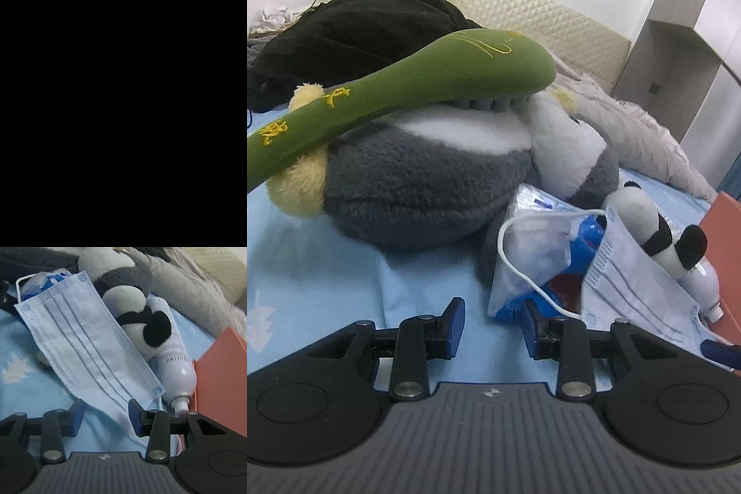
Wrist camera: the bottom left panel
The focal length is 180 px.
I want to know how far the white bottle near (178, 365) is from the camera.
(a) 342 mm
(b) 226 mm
(b) 226 mm
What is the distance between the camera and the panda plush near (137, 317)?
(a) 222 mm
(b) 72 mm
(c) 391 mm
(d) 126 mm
(a) 222 mm
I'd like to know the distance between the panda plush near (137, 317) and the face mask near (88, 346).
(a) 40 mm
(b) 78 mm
(b) 78 mm
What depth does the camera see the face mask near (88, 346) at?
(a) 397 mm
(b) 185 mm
(b) 185 mm
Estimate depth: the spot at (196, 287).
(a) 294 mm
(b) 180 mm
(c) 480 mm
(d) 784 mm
(c) 480 mm
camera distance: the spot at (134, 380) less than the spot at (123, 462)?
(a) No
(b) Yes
(a) No
